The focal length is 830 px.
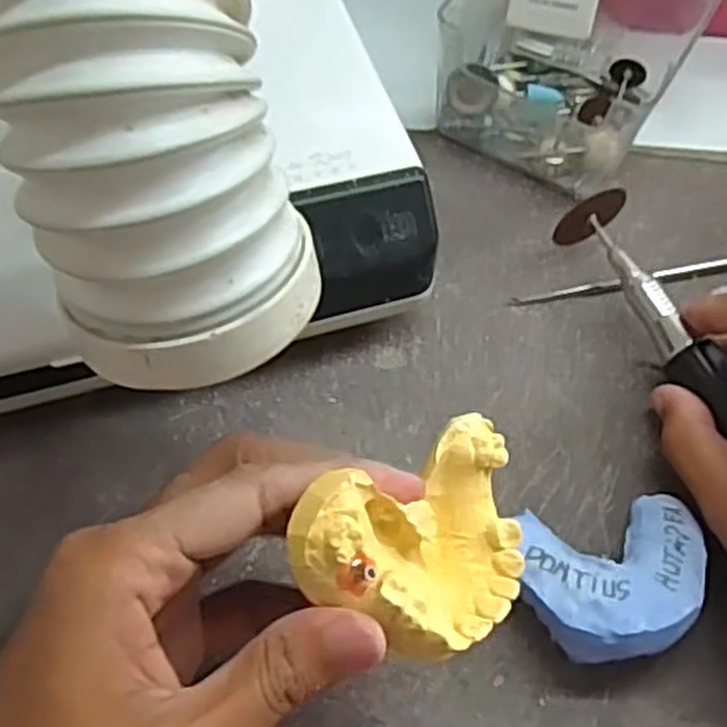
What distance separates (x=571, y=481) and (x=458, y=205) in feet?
0.44

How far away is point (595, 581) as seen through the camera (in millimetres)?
257

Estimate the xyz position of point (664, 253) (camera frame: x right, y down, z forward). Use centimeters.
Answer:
(13.1, -4.8, 35.9)

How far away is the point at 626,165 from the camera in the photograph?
1.251 ft

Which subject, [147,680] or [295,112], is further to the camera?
[295,112]

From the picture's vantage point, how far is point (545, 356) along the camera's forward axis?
1.085 feet

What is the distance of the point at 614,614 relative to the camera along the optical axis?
25.1cm

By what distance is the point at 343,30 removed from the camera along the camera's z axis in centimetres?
32.1

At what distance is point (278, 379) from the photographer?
318mm

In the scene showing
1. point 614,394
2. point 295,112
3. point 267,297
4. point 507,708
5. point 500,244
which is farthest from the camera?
point 500,244

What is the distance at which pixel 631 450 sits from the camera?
1.022 feet

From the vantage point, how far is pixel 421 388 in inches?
12.57

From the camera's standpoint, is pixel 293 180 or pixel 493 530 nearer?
pixel 493 530

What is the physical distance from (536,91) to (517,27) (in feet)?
0.10

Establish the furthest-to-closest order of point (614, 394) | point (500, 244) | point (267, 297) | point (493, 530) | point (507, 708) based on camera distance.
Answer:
point (500, 244)
point (614, 394)
point (507, 708)
point (493, 530)
point (267, 297)

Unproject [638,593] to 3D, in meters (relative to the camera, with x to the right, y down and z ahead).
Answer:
(0.085, 0.071, 0.253)

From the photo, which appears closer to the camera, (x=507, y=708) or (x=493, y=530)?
(x=493, y=530)

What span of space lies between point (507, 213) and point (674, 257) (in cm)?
7.5

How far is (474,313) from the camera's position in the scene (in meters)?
0.34

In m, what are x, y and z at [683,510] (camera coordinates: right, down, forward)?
(0.110, 0.050, 0.281)

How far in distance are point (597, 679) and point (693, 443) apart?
85 millimetres

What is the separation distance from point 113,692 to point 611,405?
0.21 meters

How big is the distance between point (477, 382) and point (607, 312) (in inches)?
2.57
